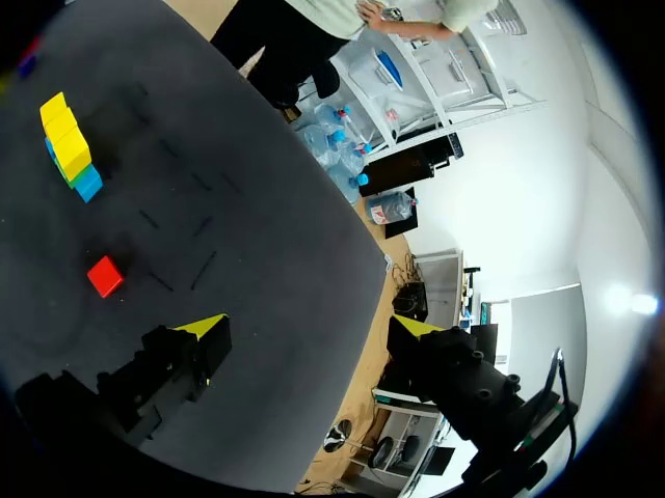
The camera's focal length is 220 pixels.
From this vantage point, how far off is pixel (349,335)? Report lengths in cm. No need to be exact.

around 41 centimetres

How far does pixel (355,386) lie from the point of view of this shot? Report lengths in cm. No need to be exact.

around 139 centimetres

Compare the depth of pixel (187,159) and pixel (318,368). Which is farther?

pixel (318,368)

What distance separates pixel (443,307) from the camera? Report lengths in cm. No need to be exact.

around 237 centimetres

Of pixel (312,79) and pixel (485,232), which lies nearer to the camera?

pixel (312,79)

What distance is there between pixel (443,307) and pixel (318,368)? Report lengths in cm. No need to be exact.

around 265 centimetres

